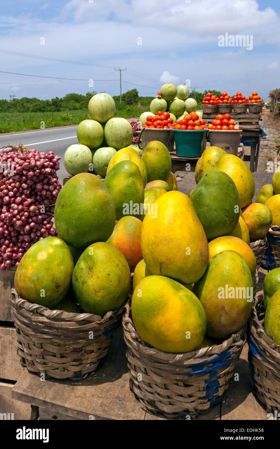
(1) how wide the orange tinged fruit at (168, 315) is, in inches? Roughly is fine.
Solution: 6 in.
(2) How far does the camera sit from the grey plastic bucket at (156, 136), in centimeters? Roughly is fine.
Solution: 307 cm.
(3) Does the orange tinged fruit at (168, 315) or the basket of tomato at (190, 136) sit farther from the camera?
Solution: The basket of tomato.
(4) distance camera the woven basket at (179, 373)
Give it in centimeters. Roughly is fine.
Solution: 86 cm.
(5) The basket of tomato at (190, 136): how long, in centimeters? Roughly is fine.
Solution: 31 cm.
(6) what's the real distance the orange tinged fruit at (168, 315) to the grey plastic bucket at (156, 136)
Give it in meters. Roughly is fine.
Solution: 2.36 m.
